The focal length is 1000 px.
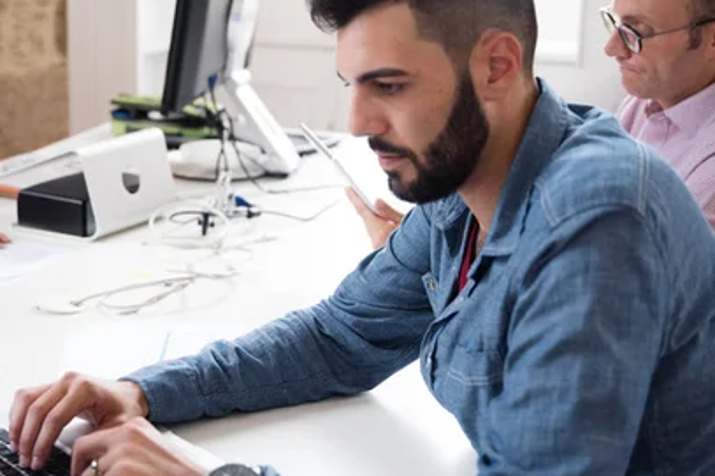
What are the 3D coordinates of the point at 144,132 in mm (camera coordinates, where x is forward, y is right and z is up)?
(2075, -445, 221)

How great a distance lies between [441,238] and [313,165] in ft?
4.66

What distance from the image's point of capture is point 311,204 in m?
2.21

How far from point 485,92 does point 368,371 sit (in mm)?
407

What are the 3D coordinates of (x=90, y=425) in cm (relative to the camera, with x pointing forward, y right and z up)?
(110, -29, -21)

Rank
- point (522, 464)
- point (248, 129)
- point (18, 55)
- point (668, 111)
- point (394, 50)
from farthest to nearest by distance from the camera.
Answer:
point (18, 55)
point (248, 129)
point (668, 111)
point (394, 50)
point (522, 464)

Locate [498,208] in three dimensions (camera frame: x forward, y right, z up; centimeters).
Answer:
(102, 14, 3)

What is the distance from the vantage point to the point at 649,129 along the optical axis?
209cm

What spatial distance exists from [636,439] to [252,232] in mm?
1166

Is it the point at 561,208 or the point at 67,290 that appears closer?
the point at 561,208

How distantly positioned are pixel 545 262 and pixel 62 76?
2.91m

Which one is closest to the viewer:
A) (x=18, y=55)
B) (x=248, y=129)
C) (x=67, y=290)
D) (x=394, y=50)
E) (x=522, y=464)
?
(x=522, y=464)

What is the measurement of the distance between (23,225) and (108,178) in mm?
197

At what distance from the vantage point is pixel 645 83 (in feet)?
6.75

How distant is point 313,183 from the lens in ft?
7.87

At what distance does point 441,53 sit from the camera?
3.36 ft

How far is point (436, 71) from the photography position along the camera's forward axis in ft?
3.37

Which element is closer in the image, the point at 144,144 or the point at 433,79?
the point at 433,79

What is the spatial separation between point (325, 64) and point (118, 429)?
101 inches

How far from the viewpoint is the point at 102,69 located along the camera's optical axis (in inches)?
135

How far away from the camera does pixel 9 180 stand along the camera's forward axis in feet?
7.43

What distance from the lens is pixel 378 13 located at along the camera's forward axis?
103 centimetres

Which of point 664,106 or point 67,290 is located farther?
point 664,106
